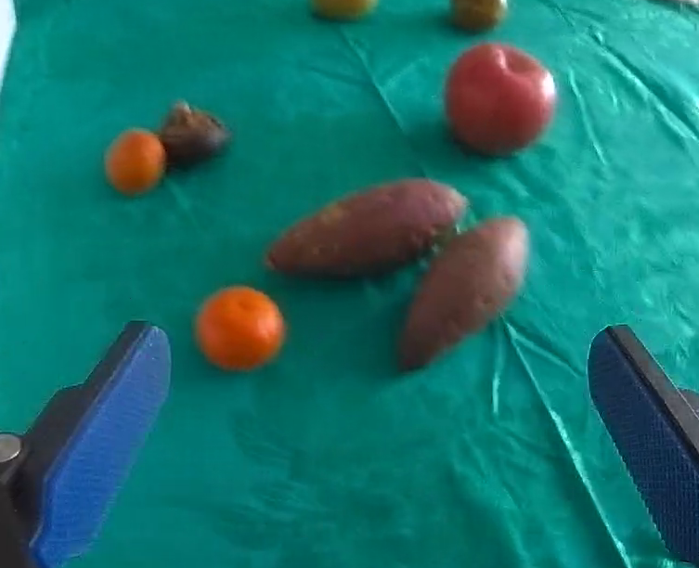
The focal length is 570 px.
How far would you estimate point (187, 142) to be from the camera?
28.5cm

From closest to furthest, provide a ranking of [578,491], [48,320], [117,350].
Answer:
[117,350] → [578,491] → [48,320]

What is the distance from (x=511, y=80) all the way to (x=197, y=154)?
17.6 cm

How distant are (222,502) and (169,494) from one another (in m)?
0.02

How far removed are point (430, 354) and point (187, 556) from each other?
0.12 m

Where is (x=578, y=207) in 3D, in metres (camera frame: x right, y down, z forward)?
(0.133, -0.041, 0.312)

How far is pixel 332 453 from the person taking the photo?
0.21 metres

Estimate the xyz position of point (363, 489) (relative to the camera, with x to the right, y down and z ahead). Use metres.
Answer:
(0.004, 0.078, 0.205)

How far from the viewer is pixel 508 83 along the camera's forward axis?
0.29 metres

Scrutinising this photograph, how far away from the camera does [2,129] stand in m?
0.30

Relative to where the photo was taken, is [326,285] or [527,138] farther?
[527,138]

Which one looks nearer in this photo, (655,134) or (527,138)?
(527,138)

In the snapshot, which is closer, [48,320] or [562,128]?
[48,320]

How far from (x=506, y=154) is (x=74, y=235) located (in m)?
0.24

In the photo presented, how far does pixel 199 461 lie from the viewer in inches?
8.07

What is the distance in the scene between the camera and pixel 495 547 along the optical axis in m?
0.19

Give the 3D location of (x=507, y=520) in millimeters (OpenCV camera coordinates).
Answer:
(58, 92, 200)

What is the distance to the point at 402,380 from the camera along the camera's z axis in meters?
0.24

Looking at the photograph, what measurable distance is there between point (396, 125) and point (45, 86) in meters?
0.24

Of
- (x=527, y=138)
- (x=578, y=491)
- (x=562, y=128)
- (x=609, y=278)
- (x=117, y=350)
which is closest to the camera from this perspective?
(x=117, y=350)

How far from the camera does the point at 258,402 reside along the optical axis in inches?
8.80

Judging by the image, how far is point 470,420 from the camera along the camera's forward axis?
8.89 inches

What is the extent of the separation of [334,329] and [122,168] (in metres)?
0.13
